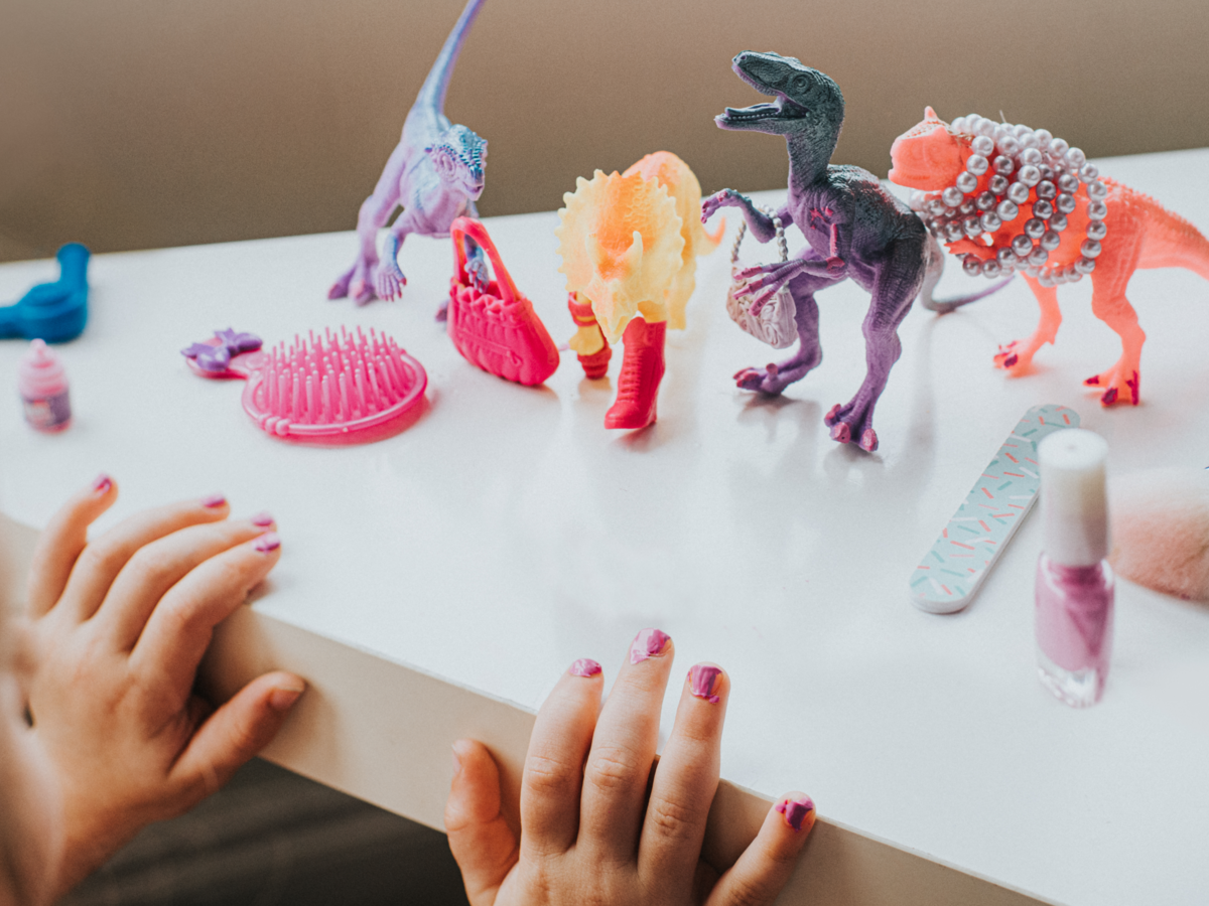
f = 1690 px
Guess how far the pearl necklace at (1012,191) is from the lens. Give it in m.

0.490m

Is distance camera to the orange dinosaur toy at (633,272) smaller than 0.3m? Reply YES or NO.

NO

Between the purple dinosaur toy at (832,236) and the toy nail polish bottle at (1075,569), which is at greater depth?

the purple dinosaur toy

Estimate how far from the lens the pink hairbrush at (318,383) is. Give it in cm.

56.1cm

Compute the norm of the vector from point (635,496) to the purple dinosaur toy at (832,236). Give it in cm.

9.9cm

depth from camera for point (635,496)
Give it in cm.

52.3cm

